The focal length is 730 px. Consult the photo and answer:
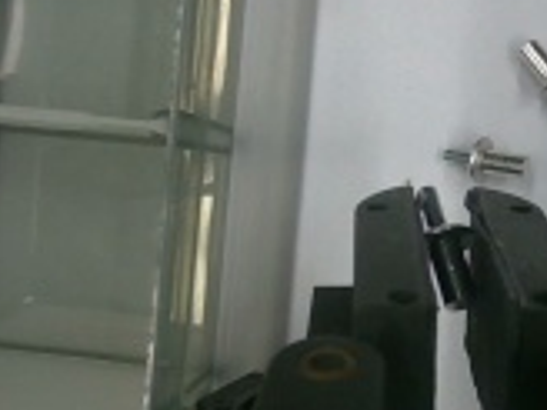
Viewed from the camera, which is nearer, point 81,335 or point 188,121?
point 188,121

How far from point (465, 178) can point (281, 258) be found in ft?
0.135

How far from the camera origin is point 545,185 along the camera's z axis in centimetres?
14.0

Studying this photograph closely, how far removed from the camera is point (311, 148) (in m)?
0.149

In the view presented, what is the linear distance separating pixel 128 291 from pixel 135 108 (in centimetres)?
3.8

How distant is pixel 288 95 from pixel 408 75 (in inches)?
0.98

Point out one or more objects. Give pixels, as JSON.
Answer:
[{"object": "box wall", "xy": [211, 115]}, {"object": "small screw", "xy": [445, 241]}]

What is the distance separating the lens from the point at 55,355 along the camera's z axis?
6.31 inches

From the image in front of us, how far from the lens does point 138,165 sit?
0.514 ft

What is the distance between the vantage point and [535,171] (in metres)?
0.140

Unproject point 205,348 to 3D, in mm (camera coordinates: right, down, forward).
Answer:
(-12, 25, 131)

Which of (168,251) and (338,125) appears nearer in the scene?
(168,251)

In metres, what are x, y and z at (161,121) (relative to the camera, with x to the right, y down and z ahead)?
(-0.016, -0.013, 0.112)

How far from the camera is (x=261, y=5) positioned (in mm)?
150

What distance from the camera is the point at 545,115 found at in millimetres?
139

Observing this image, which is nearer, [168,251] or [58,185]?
[168,251]

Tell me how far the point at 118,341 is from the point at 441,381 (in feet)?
0.224

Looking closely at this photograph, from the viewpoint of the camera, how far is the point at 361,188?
14.8cm
